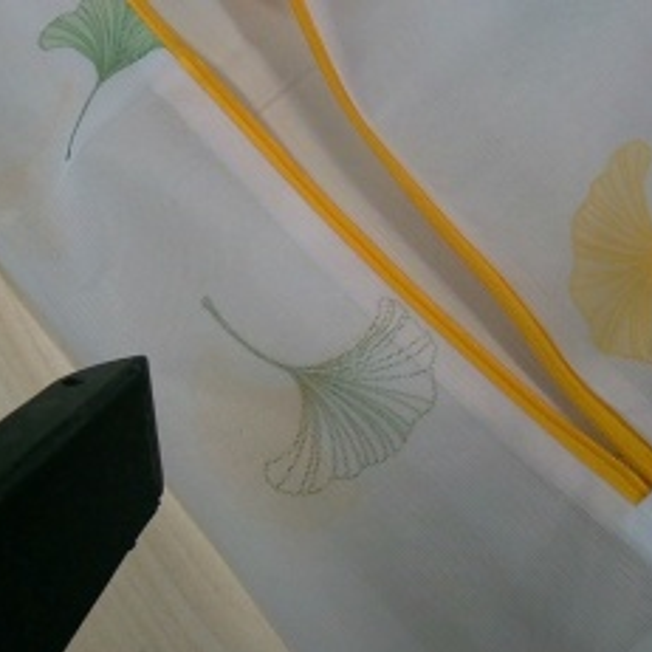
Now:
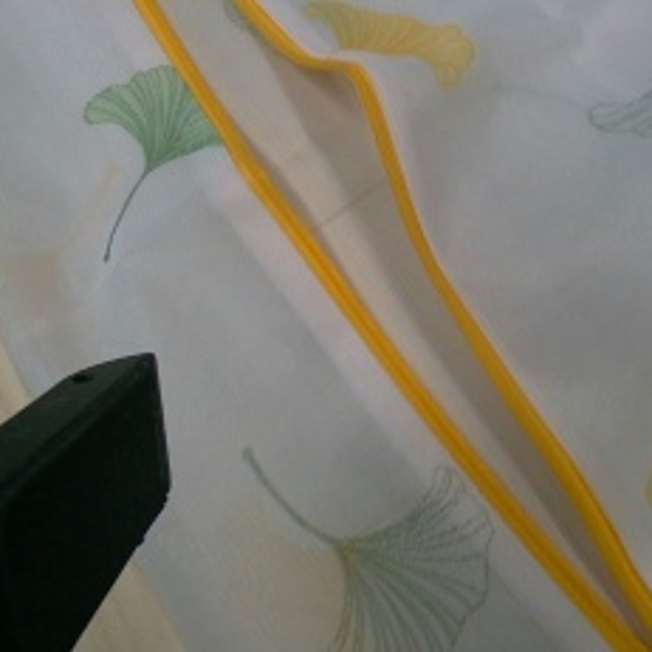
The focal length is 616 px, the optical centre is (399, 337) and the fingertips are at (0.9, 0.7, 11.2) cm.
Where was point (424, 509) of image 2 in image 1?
[371, 336]
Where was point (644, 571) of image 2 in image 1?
[580, 369]
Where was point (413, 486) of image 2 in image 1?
[360, 318]
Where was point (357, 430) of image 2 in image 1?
[304, 276]
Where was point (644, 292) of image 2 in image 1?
[553, 121]
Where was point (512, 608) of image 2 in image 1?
[458, 411]
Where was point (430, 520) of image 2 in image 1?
[378, 345]
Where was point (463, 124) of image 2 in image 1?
[379, 4]
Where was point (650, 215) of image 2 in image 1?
[554, 57]
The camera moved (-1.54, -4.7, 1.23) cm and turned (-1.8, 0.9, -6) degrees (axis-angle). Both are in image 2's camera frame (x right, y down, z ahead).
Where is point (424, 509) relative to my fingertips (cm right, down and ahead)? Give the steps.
Match in image 1: (371, 336)
Lens distortion: small
Corrected for the turn = (371, 336) rotated by (1.8, -0.9, 6) degrees = (363, 313)
Disparity in y = 313 - 509 = -196 px
Pixels from centre = 313 - 337 = -24 px
Depth = (focal length * move down - pixels from centre * move ahead) / disparity = (616 * (-4.7) - (-24) * 1.23) / (-196) = (-2895.2 - (-29.52)) / (-196) = -2865.68 / (-196) = 14.6 cm
Right of the camera = (x - centre x) * depth / focal length = (424 - 399) * 14.6 / 616 = 0.6 cm
Down from the camera = (y - centre y) * depth / focal length = (509 - 337) * 14.6 / 616 = 4.1 cm
From the fingertips = (right, down, depth) - fingertips = (0.6, 4.1, 14.6) - (0.9, 0.7, 11.2) = (-0.3, 3.4, 3.4) cm
Between the fingers? no
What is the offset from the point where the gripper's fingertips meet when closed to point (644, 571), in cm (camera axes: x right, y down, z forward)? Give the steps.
Match in image 1: (580, 369)
Lens distortion: small
Corrected for the turn = (580, 369) rotated by (1.8, -0.9, 6) degrees = (566, 368)
Disparity in y = 368 - 571 = -203 px
Pixels from centre = 368 - 337 = 31 px
Depth = (focal length * move down - pixels from centre * move ahead) / disparity = (616 * (-4.7) - 31 * 1.23) / (-203) = (-2895.2 - 38.13) / (-203) = -2933.33 / (-203) = 14.4 cm
Right of the camera = (x - centre x) * depth / focal length = (644 - 399) * 14.4 / 616 = 5.7 cm
Down from the camera = (y - centre y) * depth / focal length = (571 - 337) * 14.4 / 616 = 5.5 cm
From the fingertips = (right, down, depth) - fingertips = (5.7, 5.5, 14.4) - (0.9, 0.7, 11.2) = (4.8, 4.8, 3.2) cm
Between the fingers? no
